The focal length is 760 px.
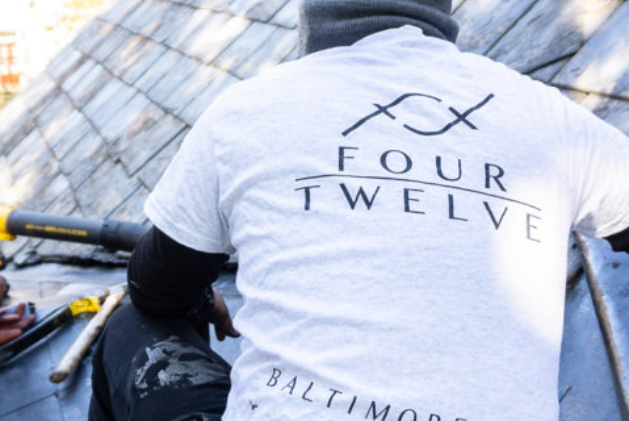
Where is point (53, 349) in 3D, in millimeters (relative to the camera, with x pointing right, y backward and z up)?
(-1052, -3006, -555)

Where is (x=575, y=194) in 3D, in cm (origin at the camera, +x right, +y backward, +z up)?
(45, -138, 3)

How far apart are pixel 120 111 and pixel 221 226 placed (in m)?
4.01

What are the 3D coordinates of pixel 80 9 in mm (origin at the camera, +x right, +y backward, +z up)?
(-7160, -22727, 6128)

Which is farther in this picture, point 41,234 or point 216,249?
point 41,234

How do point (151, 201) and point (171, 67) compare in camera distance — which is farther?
point (171, 67)

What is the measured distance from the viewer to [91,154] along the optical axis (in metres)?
5.04

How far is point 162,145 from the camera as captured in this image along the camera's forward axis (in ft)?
14.2

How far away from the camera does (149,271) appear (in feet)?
5.46

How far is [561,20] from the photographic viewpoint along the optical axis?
283cm

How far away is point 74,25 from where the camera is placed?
23.1 meters

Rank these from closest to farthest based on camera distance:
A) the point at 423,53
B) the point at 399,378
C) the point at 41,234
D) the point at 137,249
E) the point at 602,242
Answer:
the point at 399,378 < the point at 423,53 < the point at 137,249 < the point at 602,242 < the point at 41,234

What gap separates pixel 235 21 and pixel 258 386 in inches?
155

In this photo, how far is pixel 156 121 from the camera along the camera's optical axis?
463 cm

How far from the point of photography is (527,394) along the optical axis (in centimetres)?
122

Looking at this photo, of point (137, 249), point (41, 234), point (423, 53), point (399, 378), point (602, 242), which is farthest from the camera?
point (41, 234)

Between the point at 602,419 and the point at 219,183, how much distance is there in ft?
3.45

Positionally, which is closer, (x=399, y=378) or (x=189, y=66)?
(x=399, y=378)

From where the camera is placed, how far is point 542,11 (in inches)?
116

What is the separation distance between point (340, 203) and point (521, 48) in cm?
187

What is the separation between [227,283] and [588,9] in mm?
1658

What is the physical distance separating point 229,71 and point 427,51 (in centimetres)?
304

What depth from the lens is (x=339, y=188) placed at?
4.06 feet
